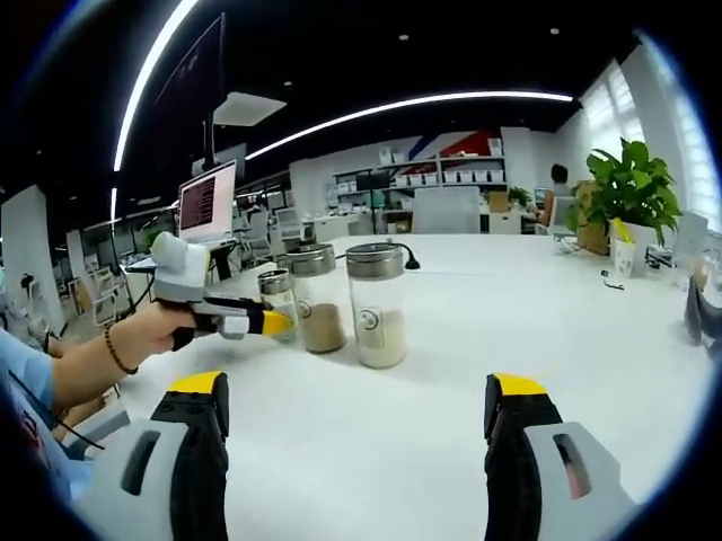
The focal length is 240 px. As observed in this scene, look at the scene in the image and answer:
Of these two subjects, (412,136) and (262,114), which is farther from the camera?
(412,136)

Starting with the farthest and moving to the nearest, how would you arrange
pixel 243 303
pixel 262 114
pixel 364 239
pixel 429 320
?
1. pixel 262 114
2. pixel 364 239
3. pixel 429 320
4. pixel 243 303

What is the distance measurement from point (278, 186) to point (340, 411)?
6.116 metres

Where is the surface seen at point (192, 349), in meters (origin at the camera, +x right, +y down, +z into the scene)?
(-0.251, 0.122, 0.281)

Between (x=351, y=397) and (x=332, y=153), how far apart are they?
19.528 feet

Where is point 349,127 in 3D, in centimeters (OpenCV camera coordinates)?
(-22.4, -336.0, 493.8)

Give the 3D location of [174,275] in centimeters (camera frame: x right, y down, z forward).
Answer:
(-19.8, 0.7, 20.1)

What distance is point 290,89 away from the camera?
2354mm

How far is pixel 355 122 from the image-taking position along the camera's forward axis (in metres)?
4.646

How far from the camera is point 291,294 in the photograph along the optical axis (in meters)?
0.305

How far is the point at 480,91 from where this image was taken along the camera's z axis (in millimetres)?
2398

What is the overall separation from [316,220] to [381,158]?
253.6 centimetres

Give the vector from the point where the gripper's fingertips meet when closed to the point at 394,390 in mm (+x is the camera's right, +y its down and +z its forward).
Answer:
(22, 57, 71)

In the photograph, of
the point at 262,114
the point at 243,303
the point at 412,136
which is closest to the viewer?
the point at 243,303

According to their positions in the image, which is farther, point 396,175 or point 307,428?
point 396,175

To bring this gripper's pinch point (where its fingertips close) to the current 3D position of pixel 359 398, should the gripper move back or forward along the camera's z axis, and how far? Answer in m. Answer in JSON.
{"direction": "forward", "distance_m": 0.066}

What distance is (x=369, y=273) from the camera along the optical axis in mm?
209

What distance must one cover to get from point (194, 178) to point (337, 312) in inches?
31.12

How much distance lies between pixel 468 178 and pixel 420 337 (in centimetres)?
491.9

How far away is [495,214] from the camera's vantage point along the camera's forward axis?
8.087ft

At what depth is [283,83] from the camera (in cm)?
219.8

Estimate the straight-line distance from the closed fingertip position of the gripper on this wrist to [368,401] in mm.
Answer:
88

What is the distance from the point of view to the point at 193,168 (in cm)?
157.2

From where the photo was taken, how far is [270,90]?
7.316ft

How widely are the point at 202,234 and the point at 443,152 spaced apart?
16.929 feet

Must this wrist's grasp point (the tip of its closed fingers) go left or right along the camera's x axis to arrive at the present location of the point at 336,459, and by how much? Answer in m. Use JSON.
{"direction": "left", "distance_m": 0.027}

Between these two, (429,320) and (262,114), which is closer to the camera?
(429,320)
